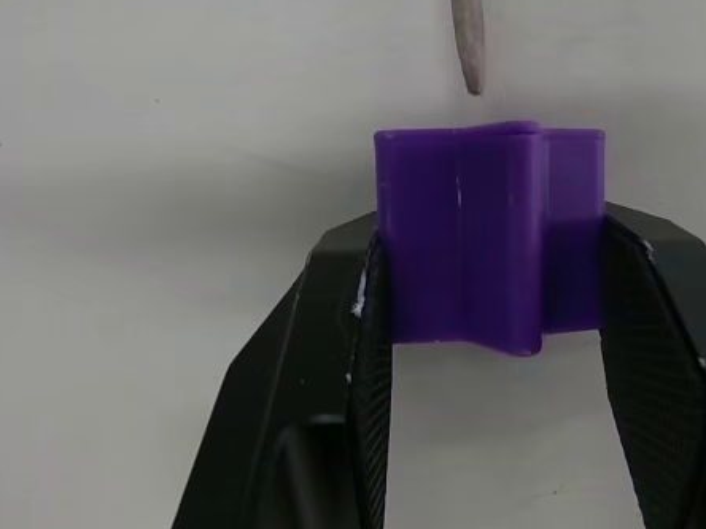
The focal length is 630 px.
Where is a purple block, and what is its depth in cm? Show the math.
Position in the image: (490, 208)
Edge pixels: (489, 126), (489, 347)
Size in the image = 347 - 126 = 221 px
Actual size ~ 2.9 cm
Distance = focal length * actual size / size in the image = 630 * 2.9 / 221 = 8.3 cm
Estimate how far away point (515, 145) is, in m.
0.078
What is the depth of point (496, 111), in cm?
10.5
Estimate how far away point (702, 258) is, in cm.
7.4
